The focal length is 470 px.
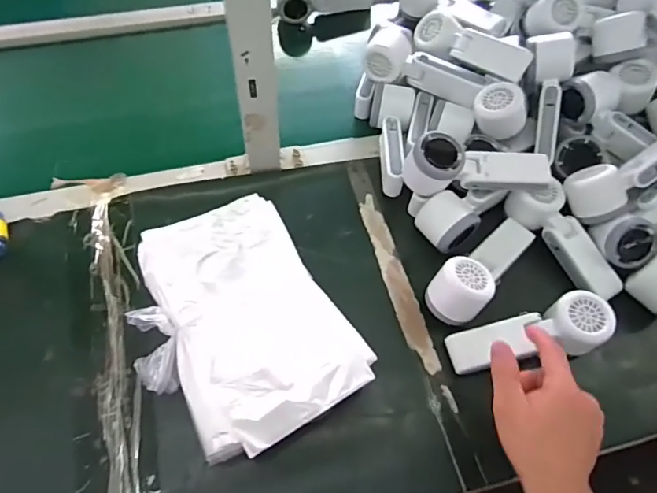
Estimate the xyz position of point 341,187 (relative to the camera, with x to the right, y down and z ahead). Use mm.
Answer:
(16, -75, 607)

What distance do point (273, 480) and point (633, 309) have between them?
17.43 inches

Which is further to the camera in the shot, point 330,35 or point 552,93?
point 330,35

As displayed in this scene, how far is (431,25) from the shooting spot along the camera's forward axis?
646mm

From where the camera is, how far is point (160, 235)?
1.594 feet

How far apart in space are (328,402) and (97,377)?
239 mm

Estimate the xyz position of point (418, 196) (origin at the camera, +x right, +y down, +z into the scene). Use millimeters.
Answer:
(107, -59, 565)

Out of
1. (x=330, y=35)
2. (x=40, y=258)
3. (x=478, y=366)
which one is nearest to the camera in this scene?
(x=478, y=366)

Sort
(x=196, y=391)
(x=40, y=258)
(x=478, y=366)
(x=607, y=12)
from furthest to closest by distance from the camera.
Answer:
1. (x=607, y=12)
2. (x=40, y=258)
3. (x=478, y=366)
4. (x=196, y=391)

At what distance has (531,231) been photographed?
0.578 m

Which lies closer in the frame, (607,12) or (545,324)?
(545,324)

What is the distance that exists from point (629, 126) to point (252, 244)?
0.474 metres

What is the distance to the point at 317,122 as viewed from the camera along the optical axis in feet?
2.373

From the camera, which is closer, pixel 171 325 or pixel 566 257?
pixel 171 325

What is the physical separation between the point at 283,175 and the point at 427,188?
18.1 cm

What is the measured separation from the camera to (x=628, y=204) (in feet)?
1.838

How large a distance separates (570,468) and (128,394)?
0.400 m

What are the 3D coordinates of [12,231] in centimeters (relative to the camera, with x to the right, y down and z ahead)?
(-37.0, -1.8, 55.4)

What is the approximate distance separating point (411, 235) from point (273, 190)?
0.586ft

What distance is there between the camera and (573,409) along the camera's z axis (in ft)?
1.252

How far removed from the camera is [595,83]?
23.35 inches

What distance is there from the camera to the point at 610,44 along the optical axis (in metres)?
0.612

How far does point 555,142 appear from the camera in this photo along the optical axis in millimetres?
595
